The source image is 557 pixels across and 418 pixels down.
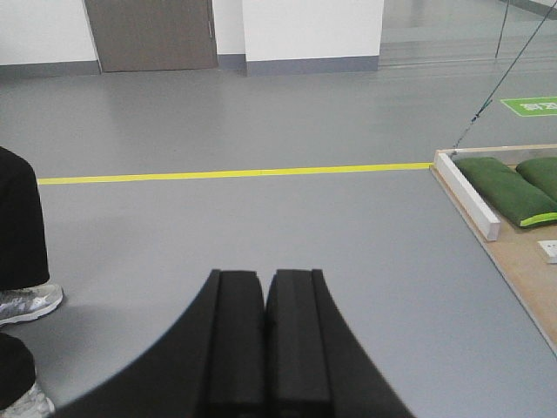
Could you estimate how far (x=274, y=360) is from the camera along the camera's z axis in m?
0.10

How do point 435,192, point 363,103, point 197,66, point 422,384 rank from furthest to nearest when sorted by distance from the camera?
point 197,66 > point 363,103 > point 435,192 > point 422,384

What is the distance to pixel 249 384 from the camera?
0.306ft

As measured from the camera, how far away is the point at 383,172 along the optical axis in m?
1.88

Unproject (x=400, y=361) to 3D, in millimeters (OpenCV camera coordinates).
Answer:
(334, 432, 1092)

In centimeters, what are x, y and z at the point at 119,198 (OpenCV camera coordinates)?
(-62.6, 3.4, 182.5)

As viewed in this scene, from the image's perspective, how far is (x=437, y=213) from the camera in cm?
161.0

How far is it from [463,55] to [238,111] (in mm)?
1772

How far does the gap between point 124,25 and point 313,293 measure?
11.387ft

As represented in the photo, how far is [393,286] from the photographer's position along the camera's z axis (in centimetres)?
130.9

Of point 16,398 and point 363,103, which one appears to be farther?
point 363,103

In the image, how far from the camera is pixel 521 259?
135.8 centimetres

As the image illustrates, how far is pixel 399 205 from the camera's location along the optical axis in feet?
5.49

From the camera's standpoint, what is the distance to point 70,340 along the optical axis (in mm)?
1204

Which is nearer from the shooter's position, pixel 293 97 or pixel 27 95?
pixel 293 97

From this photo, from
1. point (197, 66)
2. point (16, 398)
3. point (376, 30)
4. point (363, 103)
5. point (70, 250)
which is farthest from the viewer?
point (197, 66)

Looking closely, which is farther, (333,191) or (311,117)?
(311,117)

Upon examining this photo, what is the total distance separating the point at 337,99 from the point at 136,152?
4.069ft

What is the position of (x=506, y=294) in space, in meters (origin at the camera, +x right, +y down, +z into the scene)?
(0.693, 0.304, 1.261)

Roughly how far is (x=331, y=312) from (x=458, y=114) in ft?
8.18

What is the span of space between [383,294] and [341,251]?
224mm

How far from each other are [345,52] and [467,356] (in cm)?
238.0

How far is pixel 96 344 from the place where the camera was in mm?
1190
